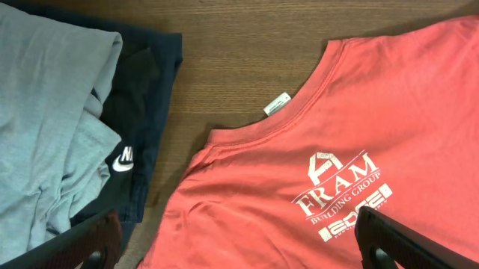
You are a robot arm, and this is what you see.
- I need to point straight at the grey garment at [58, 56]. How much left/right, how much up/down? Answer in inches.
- left 5.8 inches and up 1.7 inches
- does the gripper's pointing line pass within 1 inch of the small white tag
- no
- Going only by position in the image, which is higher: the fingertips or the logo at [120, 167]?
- the logo at [120, 167]
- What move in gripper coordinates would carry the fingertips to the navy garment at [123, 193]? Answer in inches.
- left 4.5 inches, down 3.4 inches and forward 4.7 inches
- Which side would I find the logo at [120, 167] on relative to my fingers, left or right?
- left
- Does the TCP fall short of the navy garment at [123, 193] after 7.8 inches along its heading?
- no
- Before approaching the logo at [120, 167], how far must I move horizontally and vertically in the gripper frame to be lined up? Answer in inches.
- left 4.5 inches and down 2.4 inches
